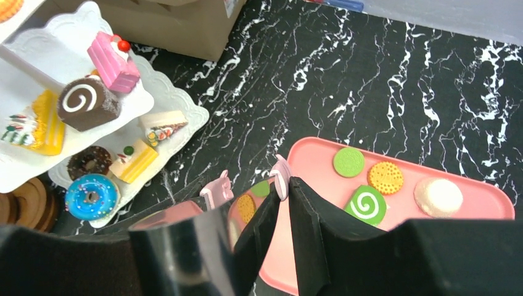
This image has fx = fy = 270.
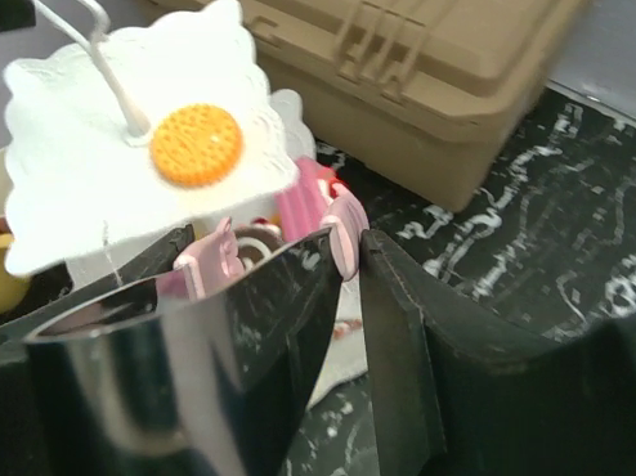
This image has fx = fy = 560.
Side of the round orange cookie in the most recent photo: left.
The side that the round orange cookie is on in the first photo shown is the right.
